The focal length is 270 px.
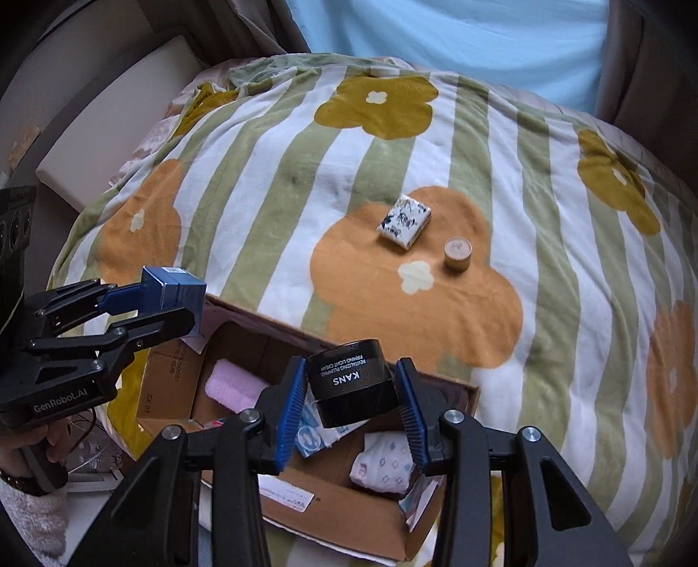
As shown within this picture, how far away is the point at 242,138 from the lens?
415 mm

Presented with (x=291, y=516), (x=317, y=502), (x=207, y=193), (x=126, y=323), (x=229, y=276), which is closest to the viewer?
(x=126, y=323)

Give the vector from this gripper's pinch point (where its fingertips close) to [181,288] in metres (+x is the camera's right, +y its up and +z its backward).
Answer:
(-0.101, 0.043, -0.007)

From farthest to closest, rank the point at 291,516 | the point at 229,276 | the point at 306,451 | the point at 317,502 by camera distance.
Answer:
the point at 229,276
the point at 306,451
the point at 317,502
the point at 291,516

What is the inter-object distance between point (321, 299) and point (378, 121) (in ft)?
1.19

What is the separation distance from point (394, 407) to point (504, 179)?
0.40m

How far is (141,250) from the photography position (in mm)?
398

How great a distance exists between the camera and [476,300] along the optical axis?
0.29m

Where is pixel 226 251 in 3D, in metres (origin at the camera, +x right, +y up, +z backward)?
(-0.192, 0.073, -0.380)

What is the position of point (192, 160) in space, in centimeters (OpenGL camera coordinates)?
(-30.9, 27.0, -40.6)

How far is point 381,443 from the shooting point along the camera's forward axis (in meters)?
0.23

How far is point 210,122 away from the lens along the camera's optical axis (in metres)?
0.43

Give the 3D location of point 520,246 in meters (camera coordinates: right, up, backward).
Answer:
(0.225, 0.068, -0.297)

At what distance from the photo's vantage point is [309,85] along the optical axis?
0.51m

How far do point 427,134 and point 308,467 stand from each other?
53.5 cm

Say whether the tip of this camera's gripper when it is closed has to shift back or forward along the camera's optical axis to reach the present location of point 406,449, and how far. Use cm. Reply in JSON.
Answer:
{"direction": "forward", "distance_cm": 9.0}

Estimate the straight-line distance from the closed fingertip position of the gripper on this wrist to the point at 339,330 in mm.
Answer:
173

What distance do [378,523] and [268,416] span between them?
20.6 centimetres

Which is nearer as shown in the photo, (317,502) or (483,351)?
(317,502)

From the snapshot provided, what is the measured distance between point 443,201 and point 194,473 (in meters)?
0.38

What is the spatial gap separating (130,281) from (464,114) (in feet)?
2.41

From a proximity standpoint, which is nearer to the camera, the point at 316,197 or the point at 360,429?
the point at 360,429

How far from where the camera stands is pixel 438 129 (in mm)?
396

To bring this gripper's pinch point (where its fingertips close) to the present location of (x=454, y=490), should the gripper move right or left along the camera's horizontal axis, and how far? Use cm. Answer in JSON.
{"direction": "right", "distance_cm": 2.2}

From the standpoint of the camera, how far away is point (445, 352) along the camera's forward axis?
0.27 m

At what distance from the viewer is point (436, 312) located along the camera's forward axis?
0.950 feet
